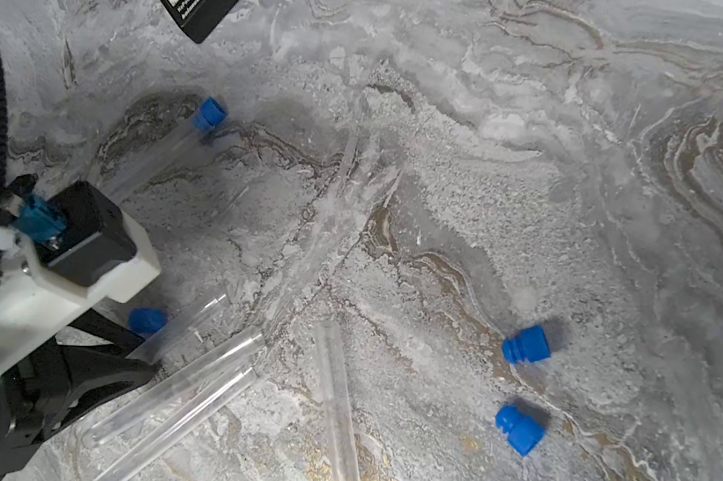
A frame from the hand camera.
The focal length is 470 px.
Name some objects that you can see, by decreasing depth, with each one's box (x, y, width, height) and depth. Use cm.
blue plastic cap: [192, 98, 35, 36]; 33.1 cm
clear glass test tube: [127, 289, 102, 75]; 31.8 cm
clear glass test tube: [83, 327, 181, 118]; 28.8 cm
blue plastic cap: [503, 325, 49, 39]; 22.5 cm
blue plastic cap: [496, 405, 49, 52]; 21.7 cm

